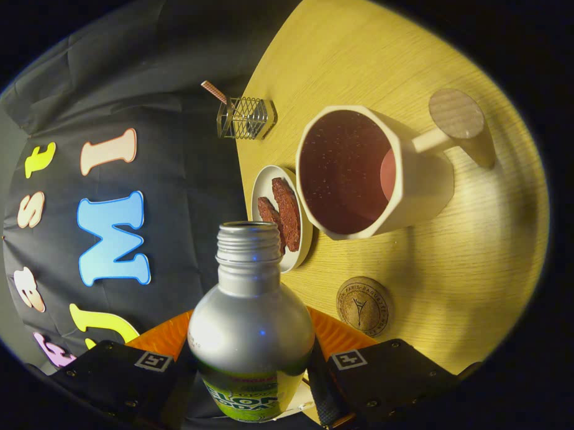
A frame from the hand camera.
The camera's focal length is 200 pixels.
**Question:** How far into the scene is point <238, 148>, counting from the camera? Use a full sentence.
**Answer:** Point <238, 148> lies at roughly 617 millimetres from the camera.

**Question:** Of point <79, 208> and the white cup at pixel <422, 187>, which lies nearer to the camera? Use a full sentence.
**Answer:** The nearer to the camera, of point <79, 208> and the white cup at pixel <422, 187>, is the white cup at pixel <422, 187>.

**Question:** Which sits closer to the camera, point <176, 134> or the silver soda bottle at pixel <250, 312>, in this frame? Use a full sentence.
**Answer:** The nearer to the camera, of point <176, 134> and the silver soda bottle at pixel <250, 312>, is the silver soda bottle at pixel <250, 312>.

